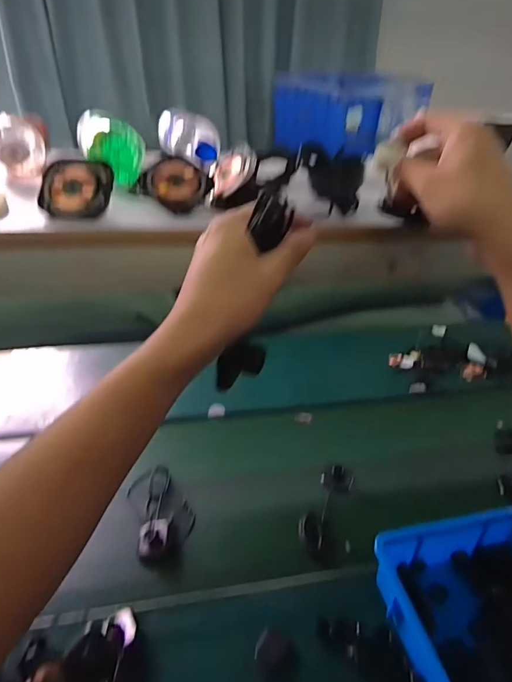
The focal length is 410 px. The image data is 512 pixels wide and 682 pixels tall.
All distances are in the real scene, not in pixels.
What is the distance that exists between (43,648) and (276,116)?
2115 millimetres

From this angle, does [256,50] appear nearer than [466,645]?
No

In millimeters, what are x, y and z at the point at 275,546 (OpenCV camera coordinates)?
(36, 360, 723)

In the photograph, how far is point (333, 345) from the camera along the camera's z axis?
1.286 metres

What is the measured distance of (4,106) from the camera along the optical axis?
2.154 metres

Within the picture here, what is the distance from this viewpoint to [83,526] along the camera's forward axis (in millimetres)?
247

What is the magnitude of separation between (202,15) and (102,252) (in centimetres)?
181.5

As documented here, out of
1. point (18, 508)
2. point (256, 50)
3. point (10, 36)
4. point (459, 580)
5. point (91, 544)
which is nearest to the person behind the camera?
point (18, 508)

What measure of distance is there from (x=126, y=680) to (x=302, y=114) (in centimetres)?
201.4

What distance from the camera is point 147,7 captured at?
2.126 m

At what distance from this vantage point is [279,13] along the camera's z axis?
7.183 feet

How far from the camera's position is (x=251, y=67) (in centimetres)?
234.5

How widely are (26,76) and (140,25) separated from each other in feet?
2.159

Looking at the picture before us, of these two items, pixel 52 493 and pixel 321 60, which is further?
pixel 321 60

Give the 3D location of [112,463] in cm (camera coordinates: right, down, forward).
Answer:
(-8.5, 7.3, 24.7)

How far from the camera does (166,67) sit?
227.6 cm

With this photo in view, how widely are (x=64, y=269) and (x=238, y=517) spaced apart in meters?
0.846

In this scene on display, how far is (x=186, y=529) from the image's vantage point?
73.7 cm

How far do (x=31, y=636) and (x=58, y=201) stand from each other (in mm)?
581

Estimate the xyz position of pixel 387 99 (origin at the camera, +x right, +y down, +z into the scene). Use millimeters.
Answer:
(581, -1065, 1744)

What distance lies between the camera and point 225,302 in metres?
0.256

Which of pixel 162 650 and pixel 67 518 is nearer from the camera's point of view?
pixel 67 518

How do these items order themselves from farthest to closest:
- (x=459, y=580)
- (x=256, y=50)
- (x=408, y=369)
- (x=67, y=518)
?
(x=256, y=50) > (x=408, y=369) > (x=459, y=580) > (x=67, y=518)
